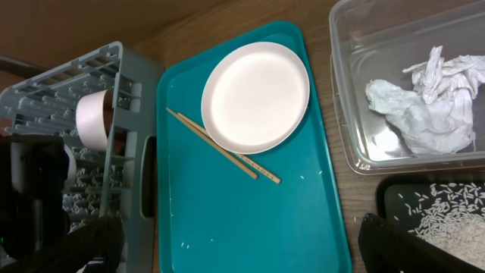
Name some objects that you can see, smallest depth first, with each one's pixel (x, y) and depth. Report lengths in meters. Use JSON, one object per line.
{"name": "crumpled white tissue", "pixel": [435, 117], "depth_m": 0.261}
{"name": "black tray", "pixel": [392, 194], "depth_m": 0.295}
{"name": "clear plastic container", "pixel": [371, 39], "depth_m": 0.339}
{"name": "wooden chopstick", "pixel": [251, 162], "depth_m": 0.385}
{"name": "teal tray", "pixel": [213, 218], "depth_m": 0.399}
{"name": "white cup", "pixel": [94, 111], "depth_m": 0.404}
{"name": "white plate", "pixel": [258, 95], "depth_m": 0.406}
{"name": "gray dish rack", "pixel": [45, 103], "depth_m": 0.652}

